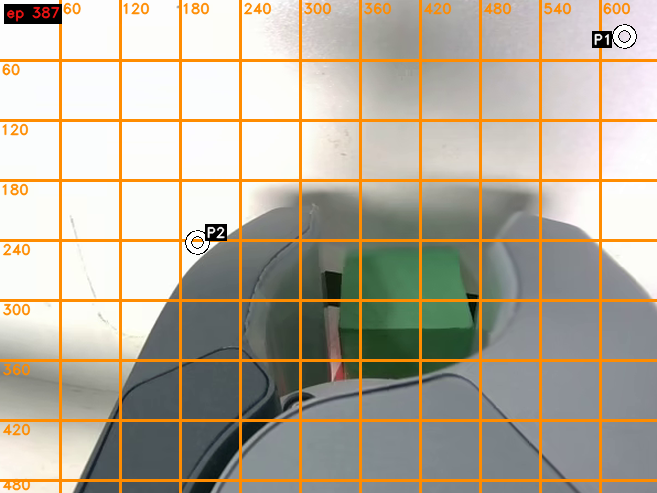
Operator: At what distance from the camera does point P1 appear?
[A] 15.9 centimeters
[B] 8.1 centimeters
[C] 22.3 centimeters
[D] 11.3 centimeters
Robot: D
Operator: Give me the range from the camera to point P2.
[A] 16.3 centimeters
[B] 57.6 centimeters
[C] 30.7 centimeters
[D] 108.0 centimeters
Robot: A
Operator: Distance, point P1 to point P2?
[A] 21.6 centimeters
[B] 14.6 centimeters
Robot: B
